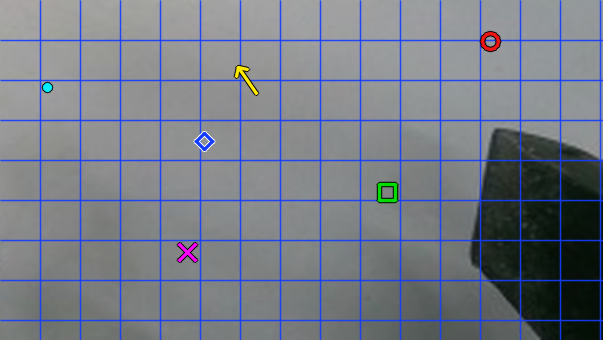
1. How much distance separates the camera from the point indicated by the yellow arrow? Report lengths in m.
0.133 m
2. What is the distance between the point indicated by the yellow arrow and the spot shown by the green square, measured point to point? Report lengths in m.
0.040 m
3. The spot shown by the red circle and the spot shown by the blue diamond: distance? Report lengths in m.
0.068 m
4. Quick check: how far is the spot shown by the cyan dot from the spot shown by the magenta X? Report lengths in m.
0.046 m
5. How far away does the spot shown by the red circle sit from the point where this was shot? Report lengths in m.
0.146 m
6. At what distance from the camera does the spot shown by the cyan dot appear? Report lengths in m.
0.123 m
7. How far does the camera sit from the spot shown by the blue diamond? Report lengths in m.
0.124 m
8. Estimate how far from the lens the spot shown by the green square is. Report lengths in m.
0.127 m
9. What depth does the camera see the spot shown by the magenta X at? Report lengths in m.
0.115 m
